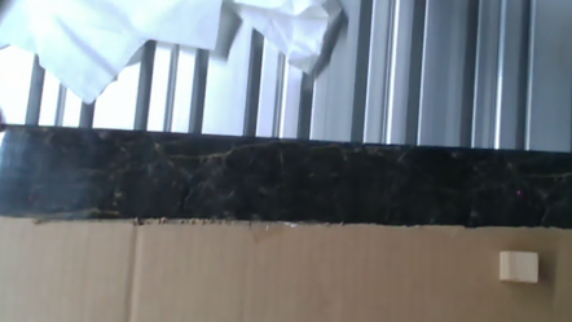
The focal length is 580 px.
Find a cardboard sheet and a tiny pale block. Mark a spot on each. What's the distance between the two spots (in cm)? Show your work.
Cardboard sheet: at (84, 311), depth ≈ 40.4 cm
Tiny pale block: at (518, 261), depth ≈ 39.1 cm
Offset in the image plane ≈ 29.7 cm
Depth offset = 40.4 - 39.1 = 1.3 cm
Total distance = sqrt(offset in the image plane^2 + depth offset^2) = sqrt(29.7^2 + 1.3^2) = 29.7 cm
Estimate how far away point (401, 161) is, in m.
0.425
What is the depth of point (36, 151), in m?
0.424
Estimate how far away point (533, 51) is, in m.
0.436
